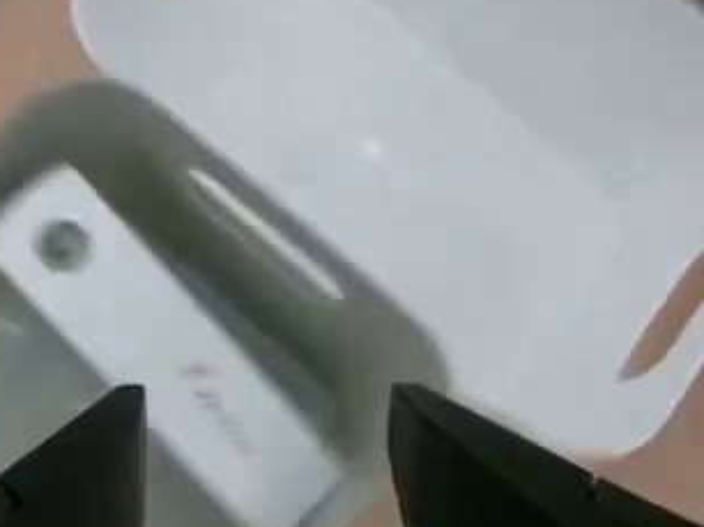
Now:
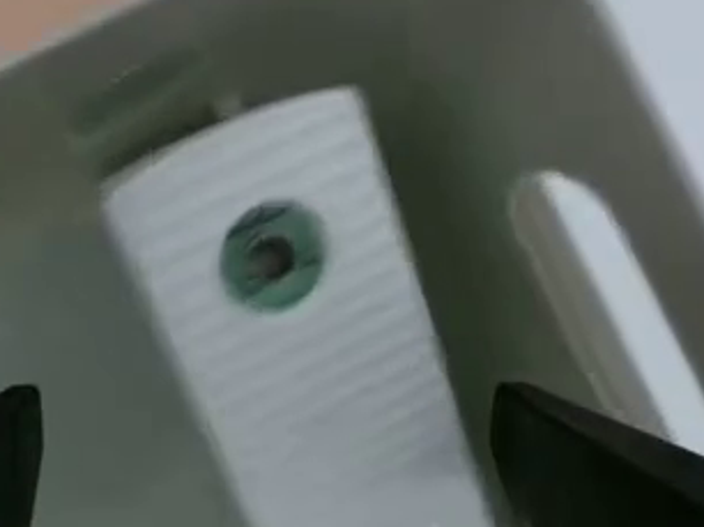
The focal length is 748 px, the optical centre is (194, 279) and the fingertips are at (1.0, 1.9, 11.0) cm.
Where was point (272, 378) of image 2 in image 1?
[88, 301]
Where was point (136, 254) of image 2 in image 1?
[1, 262]
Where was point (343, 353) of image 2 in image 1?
[119, 281]
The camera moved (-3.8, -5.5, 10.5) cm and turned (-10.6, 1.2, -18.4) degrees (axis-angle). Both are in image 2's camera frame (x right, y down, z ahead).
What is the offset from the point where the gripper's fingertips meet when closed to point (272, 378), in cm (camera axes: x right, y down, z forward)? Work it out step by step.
In image 1: (88, 301)
Lens distortion: small
With the camera's turn undone = (88, 301) rotated by (10.6, -1.2, 18.4) degrees = (91, 126)
Shift in y = 126 - 378 = -252 px
Pixels from centre = 126 - 279 = -153 px
Depth = (focal length * move down - pixels from centre * move ahead) / shift = (748 * (-5.5) - (-153) * 10.5) / (-252) = (-4114 - (-1606.5)) / (-252) = -2507.5 / (-252) = 10.0 cm
Right of the camera = (x - centre x) * depth / focal length = (272 - 194) * 10.0 / 748 = 1.0 cm
Down from the camera = (y - centre y) * depth / focal length = (378 - 279) * 10.0 / 748 = 1.3 cm
From the fingertips = (right, down, depth) - fingertips = (1.0, 1.3, 10.0) - (1.0, 1.9, 11.0) = (0.0, -0.6, -1.0) cm
Between the fingers? yes
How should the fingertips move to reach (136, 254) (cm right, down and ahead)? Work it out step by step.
In image 1: (1, 262)
Lens distortion: small
With the camera's turn undone = (1, 262) rotated by (10.6, -1.2, 18.4) degrees = (17, 58)
Shift in y = 58 - 254 = -196 px
Pixels from centre = 58 - 279 = -221 px
Depth = (focal length * move down - pixels from centre * move ahead) / shift = (748 * (-5.5) - (-221) * 10.5) / (-196) = (-4114 - (-2320.5)) / (-196) = -1793.5 / (-196) = 9.2 cm
Right of the camera = (x - centre x) * depth / focal length = (136 - 194) * 9.2 / 748 = -0.7 cm
Down from the camera = (y - centre y) * depth / focal length = (254 - 279) * 9.2 / 748 = -0.3 cm
From the fingertips = (right, down, depth) - fingertips = (-0.7, -0.3, 9.2) - (1.0, 1.9, 11.0) = (-1.7, -2.2, -1.8) cm
Between the fingers? no
